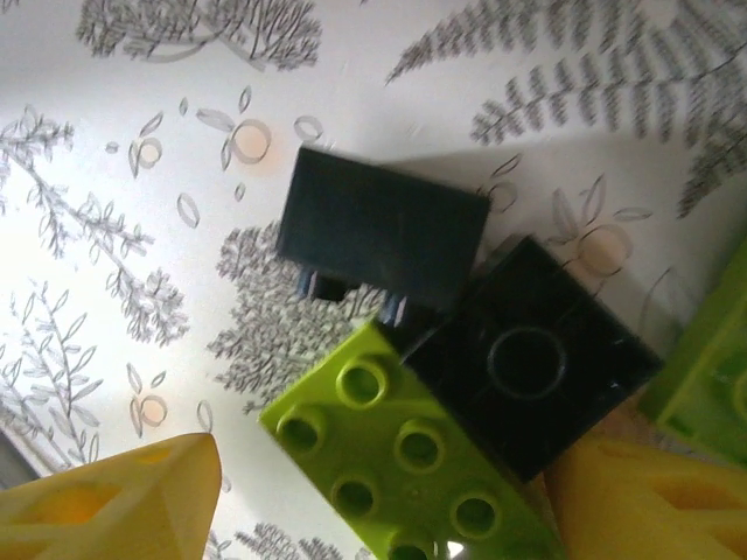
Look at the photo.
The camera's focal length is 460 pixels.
In a mirrored, selfie-style preview of this shot, which way from the black square brick at pixel (531, 368) is the lime green studded plastic brick at pixel (403, 461): left or right?
Right.
If the black square brick at pixel (531, 368) and the lime green studded plastic brick at pixel (403, 461) swapped places, on which side of the lime green studded plastic brick at pixel (403, 461) would the black square brick at pixel (531, 368) then be in the image, right or left?
Left.
